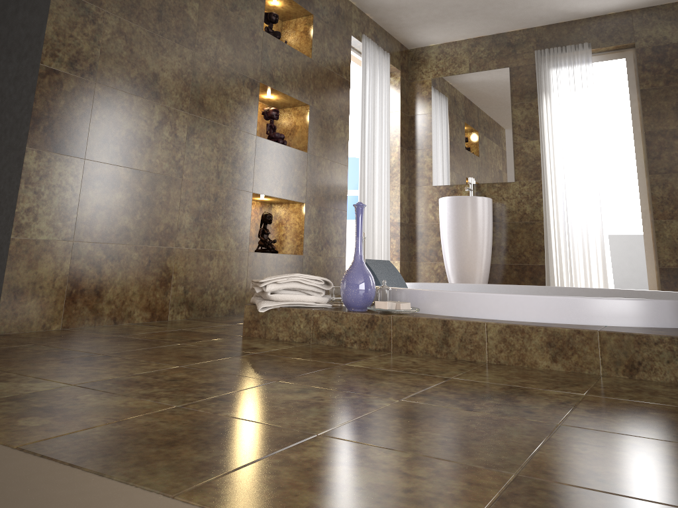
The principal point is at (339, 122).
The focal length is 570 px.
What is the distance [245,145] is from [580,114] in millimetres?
3005

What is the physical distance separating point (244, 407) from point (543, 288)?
2.77 metres

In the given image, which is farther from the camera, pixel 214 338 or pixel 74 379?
pixel 214 338

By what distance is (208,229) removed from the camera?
315 centimetres

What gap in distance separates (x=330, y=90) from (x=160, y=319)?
220cm

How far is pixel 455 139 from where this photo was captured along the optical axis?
5.44 meters

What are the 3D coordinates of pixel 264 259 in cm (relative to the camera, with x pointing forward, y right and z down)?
(354, -46, 85)

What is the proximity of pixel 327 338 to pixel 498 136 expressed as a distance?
352cm

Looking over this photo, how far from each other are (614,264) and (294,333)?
19.1ft

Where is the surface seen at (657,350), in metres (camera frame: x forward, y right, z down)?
(1.60, 0.89, 0.64)

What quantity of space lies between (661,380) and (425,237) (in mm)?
3814

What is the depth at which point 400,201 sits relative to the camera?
5383 millimetres

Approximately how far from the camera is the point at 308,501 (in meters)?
0.70

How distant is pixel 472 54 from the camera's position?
5.55m

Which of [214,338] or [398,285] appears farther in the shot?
[398,285]

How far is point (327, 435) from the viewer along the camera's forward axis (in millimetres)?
976

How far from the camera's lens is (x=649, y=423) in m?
1.12

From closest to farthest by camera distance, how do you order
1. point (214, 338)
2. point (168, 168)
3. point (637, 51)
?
point (214, 338), point (168, 168), point (637, 51)

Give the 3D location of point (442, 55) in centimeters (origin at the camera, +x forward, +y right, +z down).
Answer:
(572, 104, -67)

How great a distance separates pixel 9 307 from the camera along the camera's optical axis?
86.1 inches

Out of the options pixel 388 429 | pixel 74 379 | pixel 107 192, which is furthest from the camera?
pixel 107 192

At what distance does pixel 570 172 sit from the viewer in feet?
15.9
